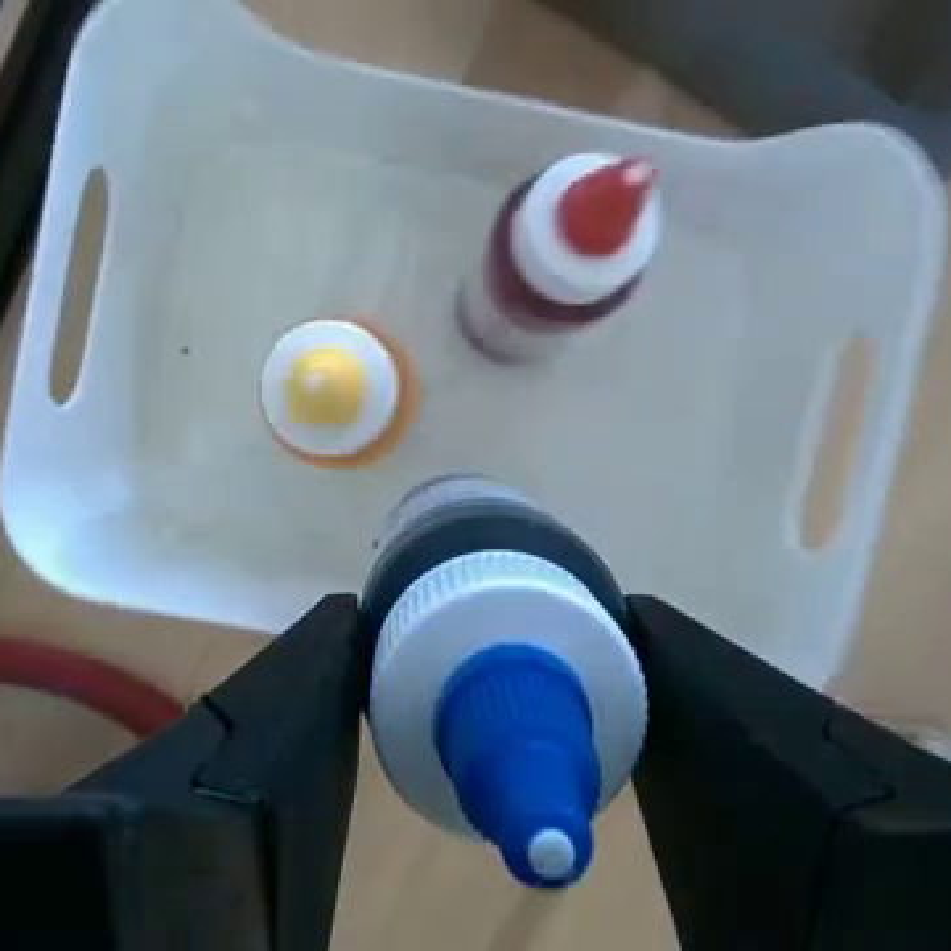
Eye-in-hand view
- To reach the red-capped bottle, which is stationary, would the blue cap at x=505, y=701 move closer to the camera or farther from the camera?
a: farther b: closer
- a
- In the wrist camera image, which vertical direction is the red-capped bottle from the blue cap at x=505, y=701? Choose down or up.
a: down b: up
- b
